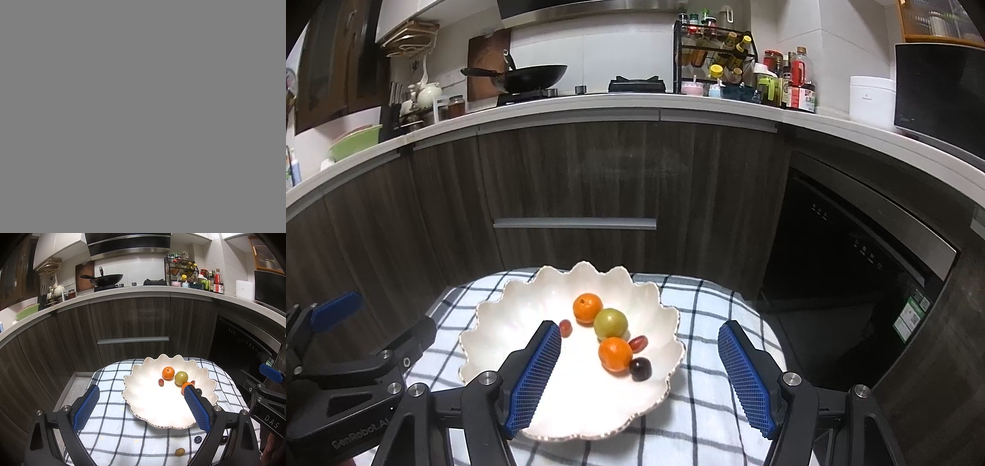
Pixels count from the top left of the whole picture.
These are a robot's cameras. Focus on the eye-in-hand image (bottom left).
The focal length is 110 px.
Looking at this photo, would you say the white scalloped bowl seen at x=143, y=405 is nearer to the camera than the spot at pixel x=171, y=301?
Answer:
yes
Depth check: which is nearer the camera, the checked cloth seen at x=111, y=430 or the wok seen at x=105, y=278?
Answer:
the checked cloth
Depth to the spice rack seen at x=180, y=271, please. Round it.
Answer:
~87 centimetres
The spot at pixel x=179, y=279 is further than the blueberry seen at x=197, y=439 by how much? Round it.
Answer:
~70 centimetres
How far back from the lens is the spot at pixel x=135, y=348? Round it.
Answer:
~89 centimetres
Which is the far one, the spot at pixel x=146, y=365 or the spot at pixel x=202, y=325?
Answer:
the spot at pixel x=202, y=325
